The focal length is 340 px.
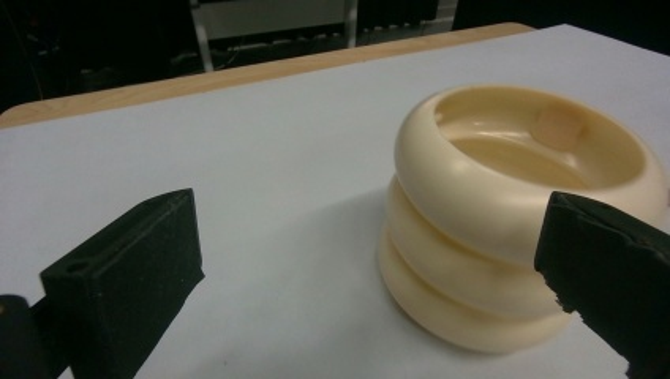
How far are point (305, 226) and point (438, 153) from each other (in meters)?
0.12

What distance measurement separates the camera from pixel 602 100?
0.37m

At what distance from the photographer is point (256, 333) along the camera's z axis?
0.574ft

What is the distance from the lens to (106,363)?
6.0 cm

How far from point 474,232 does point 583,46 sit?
53.5 centimetres

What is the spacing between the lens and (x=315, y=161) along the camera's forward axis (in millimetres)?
282

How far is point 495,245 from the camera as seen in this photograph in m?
0.12

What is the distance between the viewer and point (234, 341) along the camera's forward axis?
0.564ft

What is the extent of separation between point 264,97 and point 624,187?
0.32m

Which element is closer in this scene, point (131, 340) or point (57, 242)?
point (131, 340)

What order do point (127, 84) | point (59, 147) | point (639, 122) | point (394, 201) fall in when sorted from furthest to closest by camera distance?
point (127, 84) > point (639, 122) > point (59, 147) > point (394, 201)

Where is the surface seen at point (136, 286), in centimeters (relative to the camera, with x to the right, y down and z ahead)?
(-3.8, 1.9, 6.6)

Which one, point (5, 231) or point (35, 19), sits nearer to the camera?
point (5, 231)

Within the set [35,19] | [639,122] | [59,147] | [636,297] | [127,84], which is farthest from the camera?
[127,84]

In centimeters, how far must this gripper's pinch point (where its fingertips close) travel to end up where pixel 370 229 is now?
11.7

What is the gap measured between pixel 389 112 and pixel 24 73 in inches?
50.22

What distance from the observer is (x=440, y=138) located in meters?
0.13

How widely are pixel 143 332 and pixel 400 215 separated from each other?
0.375ft

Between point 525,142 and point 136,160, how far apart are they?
0.28 metres

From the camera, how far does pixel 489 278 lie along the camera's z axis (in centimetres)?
13.5

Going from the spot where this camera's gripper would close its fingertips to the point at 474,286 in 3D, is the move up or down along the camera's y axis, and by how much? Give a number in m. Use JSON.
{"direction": "down", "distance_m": 0.032}

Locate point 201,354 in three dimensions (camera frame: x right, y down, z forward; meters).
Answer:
(-0.066, 0.081, 0.167)

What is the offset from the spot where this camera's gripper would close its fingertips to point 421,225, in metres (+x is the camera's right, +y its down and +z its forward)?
(0.027, 0.008, 0.034)

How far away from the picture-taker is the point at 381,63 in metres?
0.44

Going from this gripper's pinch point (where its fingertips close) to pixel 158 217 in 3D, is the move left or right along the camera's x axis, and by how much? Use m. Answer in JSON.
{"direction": "left", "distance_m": 0.048}

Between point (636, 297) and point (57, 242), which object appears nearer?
point (636, 297)

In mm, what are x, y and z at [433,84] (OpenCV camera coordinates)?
(113, -122, 394)
